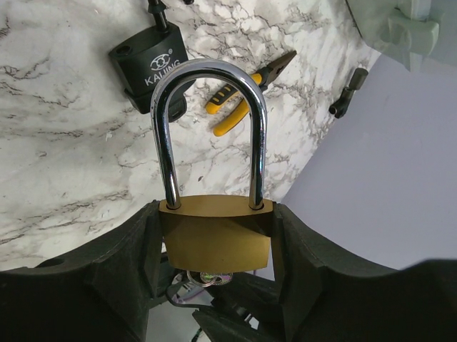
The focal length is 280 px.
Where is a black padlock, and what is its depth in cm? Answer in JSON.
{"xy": [150, 53], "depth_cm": 19.3}
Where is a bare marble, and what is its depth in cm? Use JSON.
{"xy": [80, 165], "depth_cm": 23.4}
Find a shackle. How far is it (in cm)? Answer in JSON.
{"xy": [194, 69], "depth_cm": 10.1}
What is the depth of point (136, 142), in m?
0.27
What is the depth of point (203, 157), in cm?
36.9
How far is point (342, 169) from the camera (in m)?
0.75
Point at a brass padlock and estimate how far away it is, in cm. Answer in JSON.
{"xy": [213, 231], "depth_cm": 13.1}
